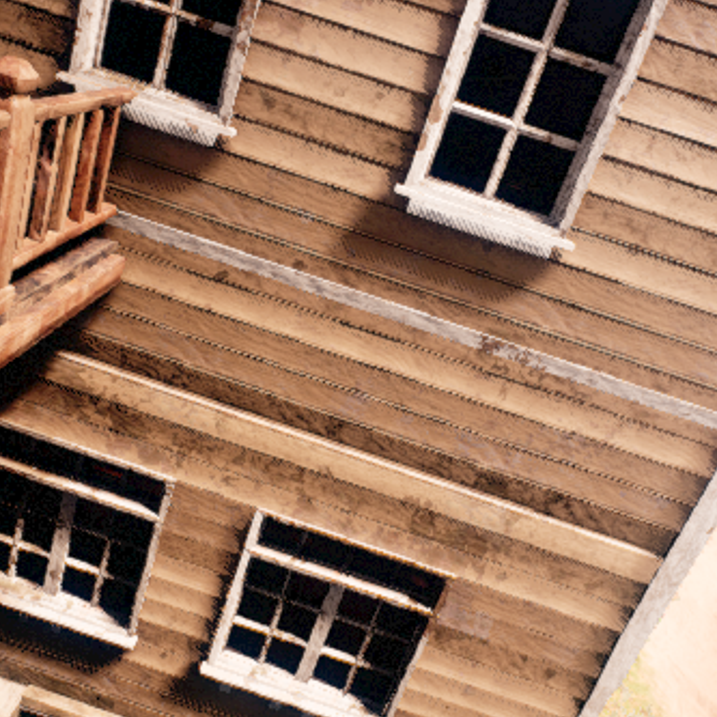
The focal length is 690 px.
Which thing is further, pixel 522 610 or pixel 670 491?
pixel 522 610

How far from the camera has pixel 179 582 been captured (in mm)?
5248

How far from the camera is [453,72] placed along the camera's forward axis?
3.47 metres

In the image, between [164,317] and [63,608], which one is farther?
[63,608]

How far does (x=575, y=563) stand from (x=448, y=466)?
3.56 feet

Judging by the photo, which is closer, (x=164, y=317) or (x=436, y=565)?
(x=164, y=317)

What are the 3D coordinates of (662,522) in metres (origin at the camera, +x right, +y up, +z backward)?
(1.92, -0.99, -4.57)

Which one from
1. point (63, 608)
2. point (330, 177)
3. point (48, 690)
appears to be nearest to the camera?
point (330, 177)

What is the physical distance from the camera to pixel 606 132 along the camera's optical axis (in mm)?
3520

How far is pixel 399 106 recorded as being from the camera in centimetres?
362

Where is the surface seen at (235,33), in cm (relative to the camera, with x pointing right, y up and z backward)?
(-68, 180, -357)

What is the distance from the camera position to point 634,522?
182 inches

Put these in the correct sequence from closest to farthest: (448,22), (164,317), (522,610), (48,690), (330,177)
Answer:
(448,22)
(330,177)
(164,317)
(522,610)
(48,690)

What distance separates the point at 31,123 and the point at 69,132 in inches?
20.6

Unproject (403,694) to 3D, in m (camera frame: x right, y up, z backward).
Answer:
(0.33, -2.39, -5.46)

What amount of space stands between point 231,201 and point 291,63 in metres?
0.87

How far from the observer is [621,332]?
4.05 metres

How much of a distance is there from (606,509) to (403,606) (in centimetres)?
154

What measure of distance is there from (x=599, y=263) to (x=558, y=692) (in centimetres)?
318

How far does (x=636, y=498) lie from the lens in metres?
4.52

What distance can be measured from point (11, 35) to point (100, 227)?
1.18 meters

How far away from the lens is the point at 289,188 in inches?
153

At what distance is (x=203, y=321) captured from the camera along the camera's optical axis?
4.33 metres
